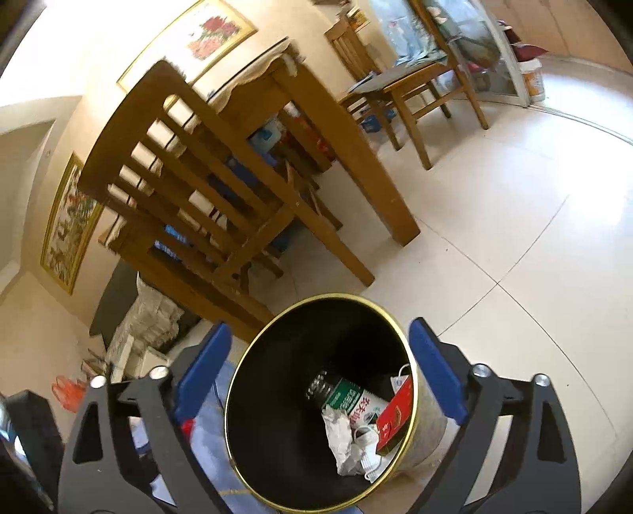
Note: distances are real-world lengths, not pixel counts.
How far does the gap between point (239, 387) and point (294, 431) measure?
0.105 m

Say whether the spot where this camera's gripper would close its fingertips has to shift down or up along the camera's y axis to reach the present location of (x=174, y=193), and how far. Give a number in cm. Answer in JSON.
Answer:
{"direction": "up", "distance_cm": 19.1}

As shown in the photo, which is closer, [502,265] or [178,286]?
[502,265]

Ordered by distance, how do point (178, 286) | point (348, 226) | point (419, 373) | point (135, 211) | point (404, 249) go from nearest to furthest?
point (419, 373)
point (135, 211)
point (178, 286)
point (404, 249)
point (348, 226)

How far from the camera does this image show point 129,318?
165.1 centimetres

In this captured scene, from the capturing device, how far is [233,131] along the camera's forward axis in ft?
1.628

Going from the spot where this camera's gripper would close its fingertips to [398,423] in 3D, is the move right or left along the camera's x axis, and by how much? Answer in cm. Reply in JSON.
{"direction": "right", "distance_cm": 8.8}

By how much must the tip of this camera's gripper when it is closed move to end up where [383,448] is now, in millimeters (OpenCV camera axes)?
(71, 182, 74)

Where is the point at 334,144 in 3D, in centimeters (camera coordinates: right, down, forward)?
(3.9, -29.3, 59.5)

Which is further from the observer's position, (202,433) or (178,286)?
(178,286)

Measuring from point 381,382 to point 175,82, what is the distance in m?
0.696

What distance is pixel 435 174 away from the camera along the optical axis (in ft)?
3.111

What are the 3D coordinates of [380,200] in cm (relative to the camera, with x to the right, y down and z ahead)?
(18.6, -16.6, 71.4)

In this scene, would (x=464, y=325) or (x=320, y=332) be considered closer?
(x=320, y=332)

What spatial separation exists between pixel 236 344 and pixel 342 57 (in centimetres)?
197.9

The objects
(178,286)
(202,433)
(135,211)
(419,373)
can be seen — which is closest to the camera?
(419,373)

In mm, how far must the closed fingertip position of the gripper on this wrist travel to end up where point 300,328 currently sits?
184

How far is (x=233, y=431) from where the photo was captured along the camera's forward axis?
223 mm

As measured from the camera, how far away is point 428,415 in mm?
150

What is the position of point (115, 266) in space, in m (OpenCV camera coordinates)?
(-2.217, 0.127, 1.953)

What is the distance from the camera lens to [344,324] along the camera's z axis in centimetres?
28.4

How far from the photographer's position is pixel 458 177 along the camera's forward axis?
2.762ft

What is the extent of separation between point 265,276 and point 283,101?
38.66 inches

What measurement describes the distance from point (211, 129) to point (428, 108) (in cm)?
91.1

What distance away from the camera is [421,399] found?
0.143m

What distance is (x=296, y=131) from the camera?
1.607 meters

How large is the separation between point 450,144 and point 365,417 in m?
1.224
